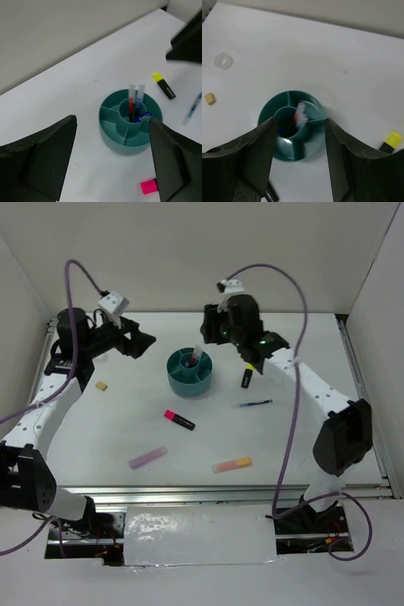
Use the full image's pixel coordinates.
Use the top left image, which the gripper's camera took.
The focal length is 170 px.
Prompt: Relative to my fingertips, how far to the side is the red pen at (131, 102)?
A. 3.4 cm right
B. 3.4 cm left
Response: A.

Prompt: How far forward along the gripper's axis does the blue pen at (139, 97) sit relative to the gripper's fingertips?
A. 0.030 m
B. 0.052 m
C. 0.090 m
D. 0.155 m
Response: D.

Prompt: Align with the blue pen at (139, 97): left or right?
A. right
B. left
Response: A.

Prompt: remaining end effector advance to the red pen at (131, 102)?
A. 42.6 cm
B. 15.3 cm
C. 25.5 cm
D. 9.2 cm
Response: B.

